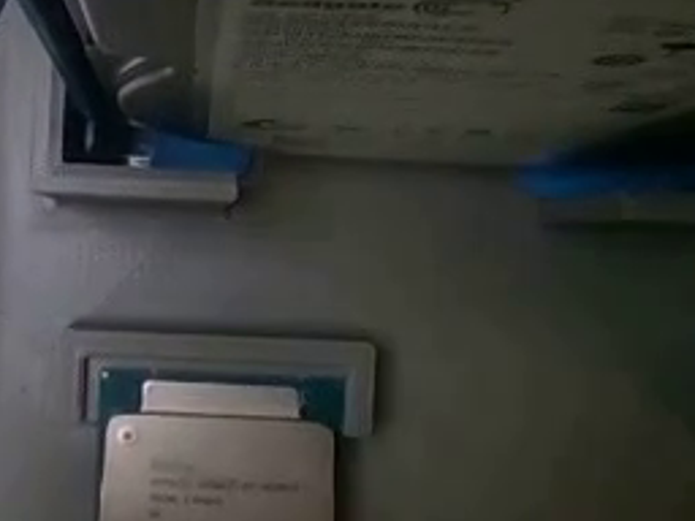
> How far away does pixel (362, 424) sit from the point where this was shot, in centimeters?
Approximately 19.9 centimeters.
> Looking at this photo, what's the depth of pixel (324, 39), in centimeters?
The camera is 10.7 centimeters from pixel (324, 39).
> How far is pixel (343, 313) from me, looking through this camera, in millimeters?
Close to 208 millimeters.
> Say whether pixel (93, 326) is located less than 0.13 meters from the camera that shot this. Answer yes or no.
no
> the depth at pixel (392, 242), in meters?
Estimated at 0.209 meters.
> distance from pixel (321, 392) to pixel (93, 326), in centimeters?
My estimate is 4.5 centimeters.
